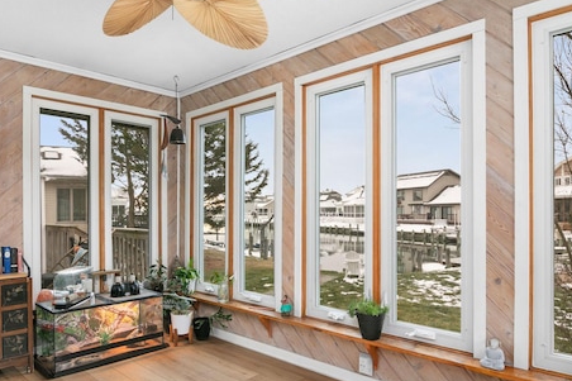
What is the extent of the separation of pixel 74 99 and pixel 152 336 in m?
2.34

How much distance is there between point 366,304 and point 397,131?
48.7 inches

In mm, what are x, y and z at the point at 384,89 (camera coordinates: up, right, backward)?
(714, 687, -3024)

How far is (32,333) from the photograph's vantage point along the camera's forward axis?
3.04 meters

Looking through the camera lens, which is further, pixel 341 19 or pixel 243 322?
pixel 243 322

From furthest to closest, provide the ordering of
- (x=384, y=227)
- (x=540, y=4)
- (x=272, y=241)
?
1. (x=272, y=241)
2. (x=384, y=227)
3. (x=540, y=4)

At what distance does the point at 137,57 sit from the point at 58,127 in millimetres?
1023

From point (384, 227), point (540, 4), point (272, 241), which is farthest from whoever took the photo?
point (272, 241)

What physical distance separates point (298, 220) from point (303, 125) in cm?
79

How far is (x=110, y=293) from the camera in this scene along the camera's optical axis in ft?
11.8

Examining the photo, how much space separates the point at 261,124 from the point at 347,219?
132 cm

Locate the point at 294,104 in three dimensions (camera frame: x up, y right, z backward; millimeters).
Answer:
(723, 61, -3534)

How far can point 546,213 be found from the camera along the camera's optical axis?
237cm

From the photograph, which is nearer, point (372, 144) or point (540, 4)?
point (540, 4)

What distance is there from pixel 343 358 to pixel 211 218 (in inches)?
78.5

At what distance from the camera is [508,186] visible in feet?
8.00

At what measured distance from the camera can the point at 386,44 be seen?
2.99 meters

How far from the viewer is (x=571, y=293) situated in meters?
2.33

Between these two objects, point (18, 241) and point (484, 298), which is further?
point (18, 241)

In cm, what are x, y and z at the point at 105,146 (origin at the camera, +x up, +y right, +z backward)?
(44, -180, -400)

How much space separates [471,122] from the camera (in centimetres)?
265

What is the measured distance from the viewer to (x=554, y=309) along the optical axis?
234cm

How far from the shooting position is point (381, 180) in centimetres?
300
